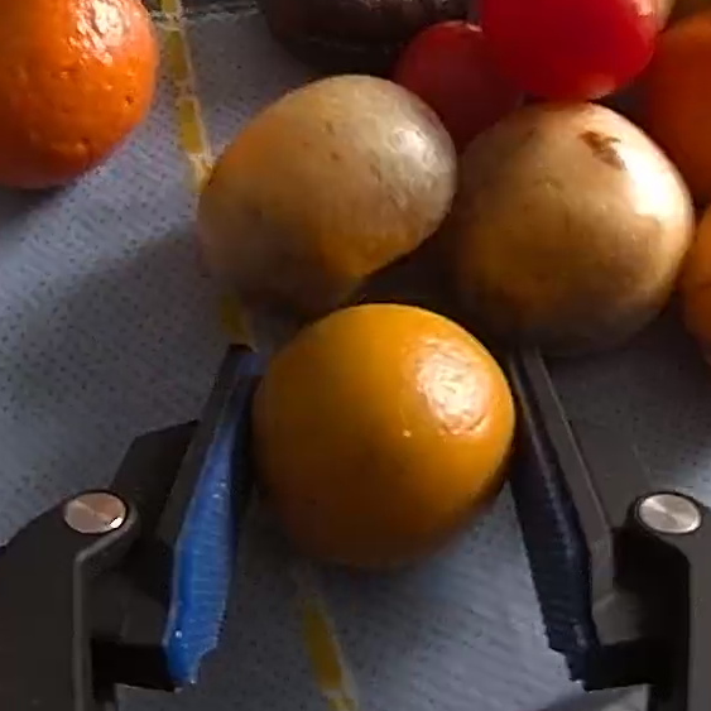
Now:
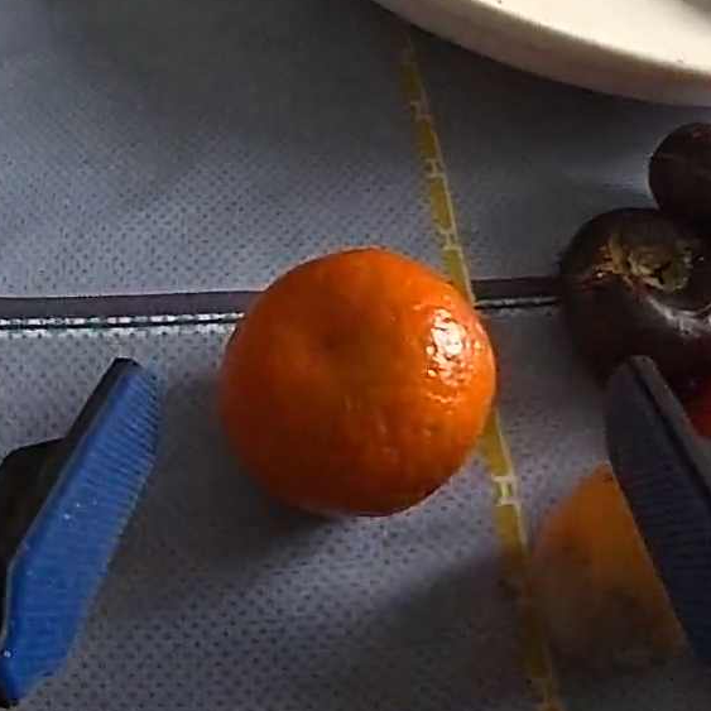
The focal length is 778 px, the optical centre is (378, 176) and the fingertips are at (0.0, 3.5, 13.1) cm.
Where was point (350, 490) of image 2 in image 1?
[15, 144]
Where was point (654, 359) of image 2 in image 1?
[344, 29]
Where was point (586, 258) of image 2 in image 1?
out of view
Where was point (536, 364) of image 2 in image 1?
[239, 59]
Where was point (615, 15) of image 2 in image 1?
out of view
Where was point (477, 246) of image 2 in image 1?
out of view
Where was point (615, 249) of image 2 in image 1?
out of view
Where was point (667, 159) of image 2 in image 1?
out of view
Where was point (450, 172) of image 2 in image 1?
out of view
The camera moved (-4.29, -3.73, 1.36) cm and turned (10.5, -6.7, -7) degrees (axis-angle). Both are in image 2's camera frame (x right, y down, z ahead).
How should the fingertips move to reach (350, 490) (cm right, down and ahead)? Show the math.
Match in image 1: (15, 144)
Lens distortion: too large to triangulate
Depth ~ 11.4 cm
Right of the camera ~ -0.4 cm
Down from the camera ~ 4.9 cm
From the fingertips = (right, down, depth) - fingertips = (-0.4, 4.9, 11.4) - (0.0, 3.5, 13.1) = (-0.4, 1.4, -1.7) cm
Between the fingers? yes
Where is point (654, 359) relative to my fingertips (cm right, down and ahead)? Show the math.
Match in image 1: (344, 29)
Lens distortion: too large to triangulate
Depth ~ 14.8 cm
Right of the camera ~ 5.6 cm
Down from the camera ~ 3.7 cm
From the fingertips = (right, down, depth) - fingertips = (5.6, 3.7, 14.8) - (0.0, 3.5, 13.1) = (5.6, 0.2, 1.7) cm
Between the fingers? no
